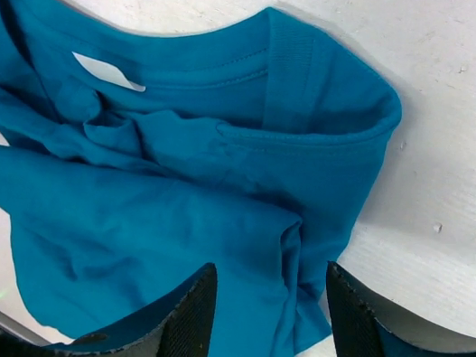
Operator: Is the statement 'the small pale label at [104, 71] is to the right of the gripper, as the camera sees it' true or false?
Robot: false
Operator: If this photo were flipped top to bottom, which half would the small pale label at [104, 71] appear in, right or left?
Robot: left
